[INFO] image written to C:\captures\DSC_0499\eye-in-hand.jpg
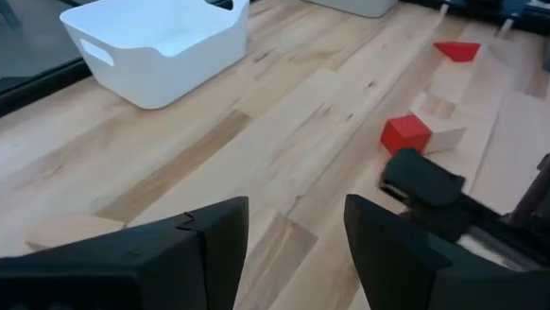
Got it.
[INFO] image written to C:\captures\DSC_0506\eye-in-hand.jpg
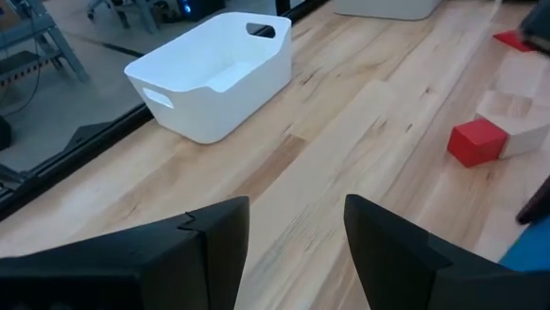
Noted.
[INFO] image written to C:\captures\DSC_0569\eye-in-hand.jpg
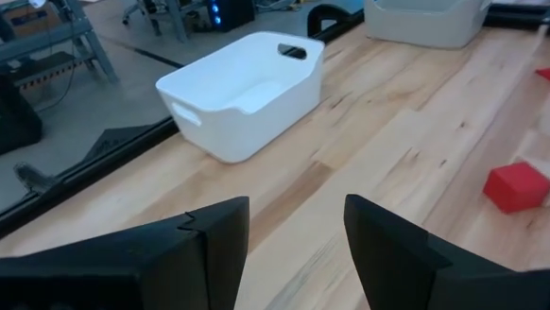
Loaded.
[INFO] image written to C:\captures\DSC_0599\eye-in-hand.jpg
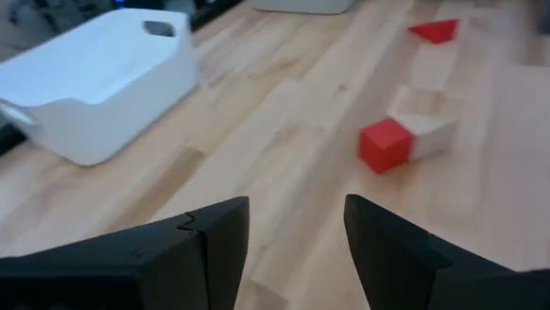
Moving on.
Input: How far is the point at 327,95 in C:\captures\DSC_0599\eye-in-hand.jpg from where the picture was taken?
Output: 34.7 centimeters.
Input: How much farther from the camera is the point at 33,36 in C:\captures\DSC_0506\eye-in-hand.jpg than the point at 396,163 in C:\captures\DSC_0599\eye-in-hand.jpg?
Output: 226.7 centimeters.
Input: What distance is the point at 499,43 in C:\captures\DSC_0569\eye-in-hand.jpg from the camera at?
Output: 51.6 centimeters.
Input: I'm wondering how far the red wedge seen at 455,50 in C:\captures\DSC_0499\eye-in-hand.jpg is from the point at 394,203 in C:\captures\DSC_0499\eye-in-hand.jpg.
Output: 31.7 centimeters.
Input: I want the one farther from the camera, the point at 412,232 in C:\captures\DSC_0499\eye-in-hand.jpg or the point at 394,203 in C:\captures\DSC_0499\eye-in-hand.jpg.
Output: The point at 394,203 in C:\captures\DSC_0499\eye-in-hand.jpg.
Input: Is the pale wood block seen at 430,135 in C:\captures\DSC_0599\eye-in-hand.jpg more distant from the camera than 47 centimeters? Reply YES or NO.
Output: NO.
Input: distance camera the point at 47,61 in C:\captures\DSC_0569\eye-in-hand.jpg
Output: 282.7 centimeters.
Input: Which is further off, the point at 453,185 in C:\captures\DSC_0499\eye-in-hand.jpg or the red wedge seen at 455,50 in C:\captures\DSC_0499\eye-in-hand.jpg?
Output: The red wedge seen at 455,50 in C:\captures\DSC_0499\eye-in-hand.jpg.
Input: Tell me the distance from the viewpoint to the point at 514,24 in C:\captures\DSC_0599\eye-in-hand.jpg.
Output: 41.2 centimeters.
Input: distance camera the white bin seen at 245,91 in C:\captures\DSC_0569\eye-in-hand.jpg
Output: 49.8 centimeters.
